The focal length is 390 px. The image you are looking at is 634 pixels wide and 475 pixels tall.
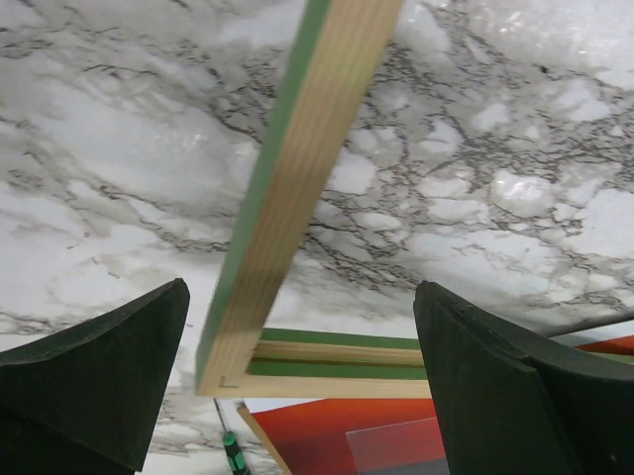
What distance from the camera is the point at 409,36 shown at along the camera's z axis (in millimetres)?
156

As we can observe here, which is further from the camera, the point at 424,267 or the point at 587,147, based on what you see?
the point at 424,267

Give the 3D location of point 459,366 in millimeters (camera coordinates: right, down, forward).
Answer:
(37, 33, 103)

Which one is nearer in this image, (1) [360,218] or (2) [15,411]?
(2) [15,411]

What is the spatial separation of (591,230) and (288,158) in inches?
7.55

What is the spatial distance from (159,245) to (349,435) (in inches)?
8.85

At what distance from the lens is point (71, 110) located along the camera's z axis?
165mm

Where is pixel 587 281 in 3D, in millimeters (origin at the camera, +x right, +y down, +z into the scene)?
(167, 24, 239)

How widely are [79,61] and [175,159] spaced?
0.052 metres

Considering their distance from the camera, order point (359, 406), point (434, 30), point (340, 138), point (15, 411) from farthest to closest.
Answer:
point (359, 406) → point (434, 30) → point (340, 138) → point (15, 411)

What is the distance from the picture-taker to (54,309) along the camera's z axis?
0.230 m

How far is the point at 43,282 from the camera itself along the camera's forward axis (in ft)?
0.714

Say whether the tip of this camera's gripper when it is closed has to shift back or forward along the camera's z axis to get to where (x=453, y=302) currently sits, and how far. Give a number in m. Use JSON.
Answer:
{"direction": "back", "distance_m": 0.034}

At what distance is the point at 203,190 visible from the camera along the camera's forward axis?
0.625ft

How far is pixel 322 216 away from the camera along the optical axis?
7.96 inches

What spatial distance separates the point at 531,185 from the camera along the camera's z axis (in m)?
0.198

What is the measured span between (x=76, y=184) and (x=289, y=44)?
0.121 m

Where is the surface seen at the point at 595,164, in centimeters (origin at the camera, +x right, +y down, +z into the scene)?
(13.9, -3.9, 19.3)

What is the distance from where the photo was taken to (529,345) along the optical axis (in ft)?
0.272

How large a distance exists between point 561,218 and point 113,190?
23.4 centimetres

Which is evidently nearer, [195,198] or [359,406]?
[195,198]

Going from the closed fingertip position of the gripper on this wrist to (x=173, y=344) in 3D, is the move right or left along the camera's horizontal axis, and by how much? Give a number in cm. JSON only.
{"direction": "left", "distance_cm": 4.4}

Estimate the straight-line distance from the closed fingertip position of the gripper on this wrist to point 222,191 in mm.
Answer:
73

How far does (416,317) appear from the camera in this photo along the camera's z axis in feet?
0.476

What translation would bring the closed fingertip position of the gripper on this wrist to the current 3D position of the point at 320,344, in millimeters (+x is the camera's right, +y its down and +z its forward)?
(7, 27, 26)

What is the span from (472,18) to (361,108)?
0.055 meters

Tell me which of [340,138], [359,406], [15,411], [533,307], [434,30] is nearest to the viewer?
[15,411]
